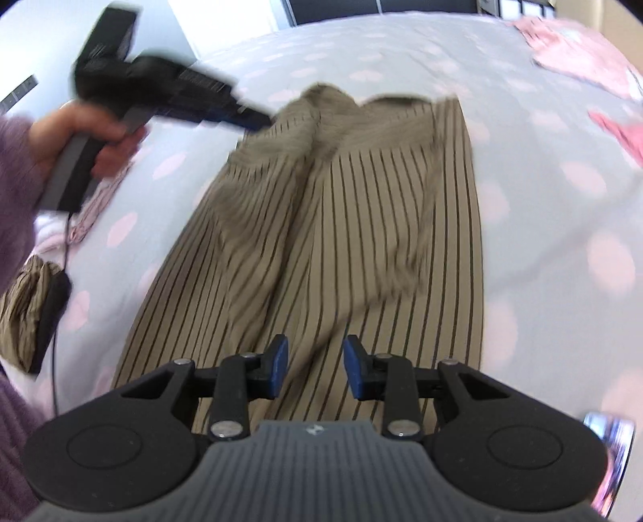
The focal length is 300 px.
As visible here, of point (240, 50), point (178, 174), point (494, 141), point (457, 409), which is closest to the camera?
point (457, 409)

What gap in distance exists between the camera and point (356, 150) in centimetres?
31.3

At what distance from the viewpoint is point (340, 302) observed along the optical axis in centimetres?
22.8

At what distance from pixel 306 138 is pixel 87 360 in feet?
1.289

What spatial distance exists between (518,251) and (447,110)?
199 millimetres

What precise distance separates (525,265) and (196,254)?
1.072 feet

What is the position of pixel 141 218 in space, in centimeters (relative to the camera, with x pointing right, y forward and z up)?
(-27.1, 40.8, 8.4)

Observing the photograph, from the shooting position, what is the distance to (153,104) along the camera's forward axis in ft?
0.582

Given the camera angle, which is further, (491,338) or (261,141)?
(261,141)

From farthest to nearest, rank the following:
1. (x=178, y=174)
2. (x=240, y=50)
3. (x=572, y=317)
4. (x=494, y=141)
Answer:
(x=240, y=50), (x=178, y=174), (x=494, y=141), (x=572, y=317)

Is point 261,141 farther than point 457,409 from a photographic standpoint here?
Yes

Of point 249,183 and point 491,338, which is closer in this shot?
point 491,338

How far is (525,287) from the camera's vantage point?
0.213 meters

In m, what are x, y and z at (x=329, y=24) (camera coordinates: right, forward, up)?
(0.058, 0.990, 1.084)

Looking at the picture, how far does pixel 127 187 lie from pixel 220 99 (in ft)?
1.401

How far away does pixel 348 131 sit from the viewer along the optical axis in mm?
371

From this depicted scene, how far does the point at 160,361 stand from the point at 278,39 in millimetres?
1273

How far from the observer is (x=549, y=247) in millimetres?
225

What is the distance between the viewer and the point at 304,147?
347 millimetres

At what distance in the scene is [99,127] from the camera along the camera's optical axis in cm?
15.7

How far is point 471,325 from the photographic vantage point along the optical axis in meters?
0.198

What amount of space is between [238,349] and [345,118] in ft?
1.148

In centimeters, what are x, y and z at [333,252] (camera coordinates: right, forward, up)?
(1.5, 25.5, 1.7)
